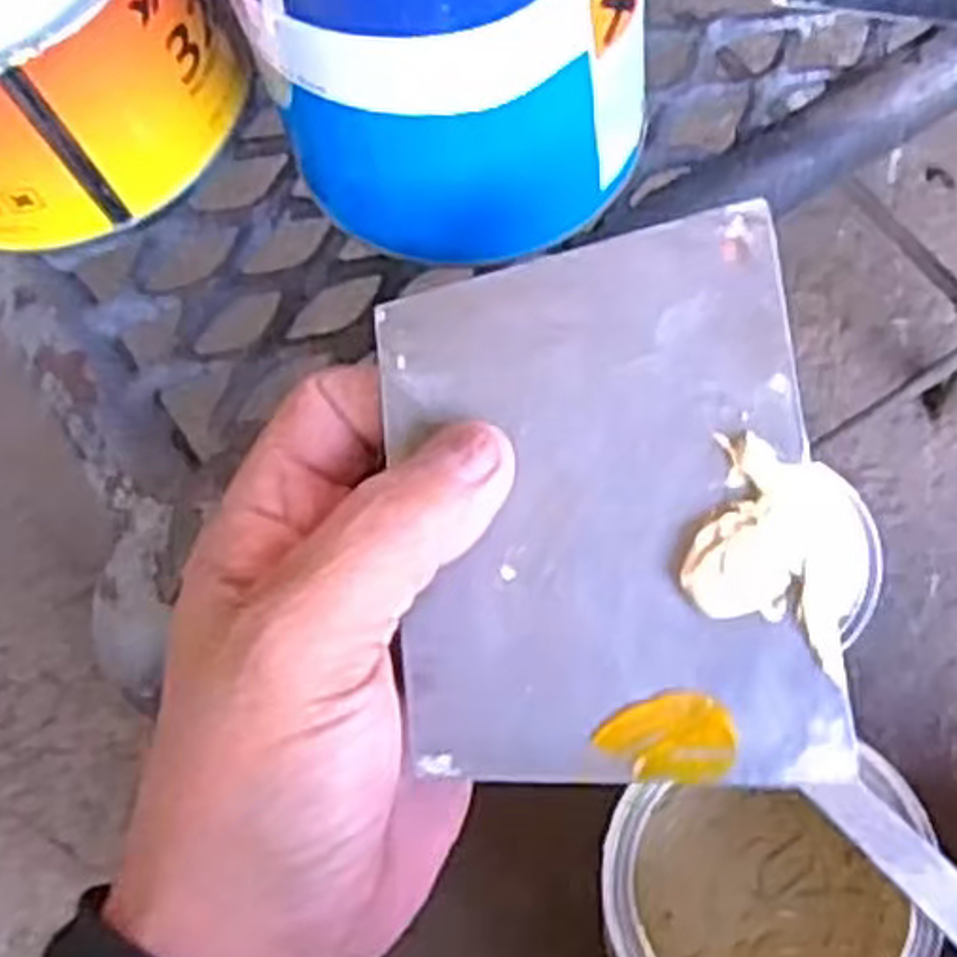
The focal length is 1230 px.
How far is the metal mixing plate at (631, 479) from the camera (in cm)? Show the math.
Edges: (745, 201), (745, 787)
Real span ~ 12.3 cm
Apparent span = 787 - 201 = 586 px
Depth = focal length * real span / apparent span = 1230 * 12.3 / 586 = 25.8 cm
